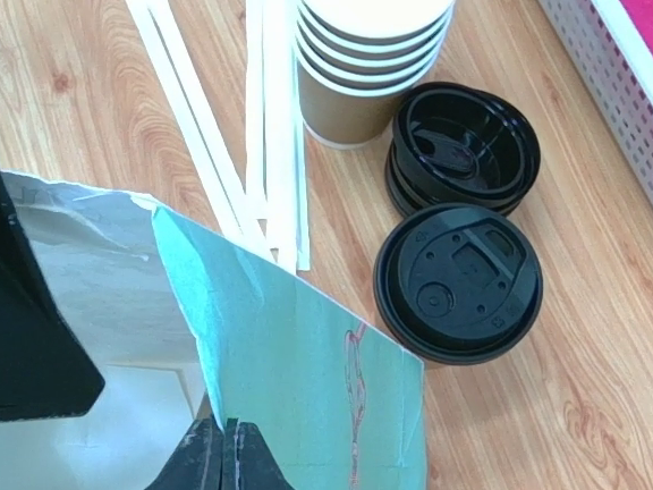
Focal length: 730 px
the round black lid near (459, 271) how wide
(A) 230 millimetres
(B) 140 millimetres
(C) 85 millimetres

C

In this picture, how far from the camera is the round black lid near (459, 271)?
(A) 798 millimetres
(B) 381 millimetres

B

